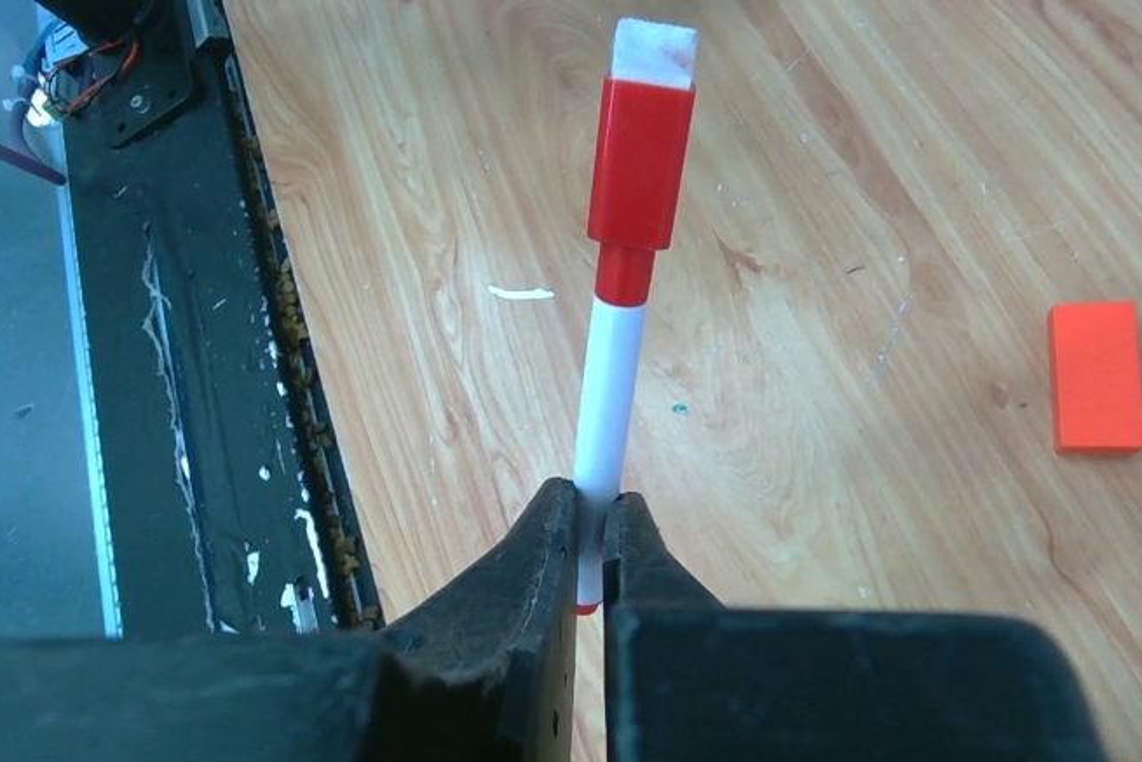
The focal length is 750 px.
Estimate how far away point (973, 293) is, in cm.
27.6
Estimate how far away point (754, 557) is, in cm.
27.9
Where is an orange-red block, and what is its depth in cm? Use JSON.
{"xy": [1092, 326], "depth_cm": 24.9}
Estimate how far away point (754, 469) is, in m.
0.287
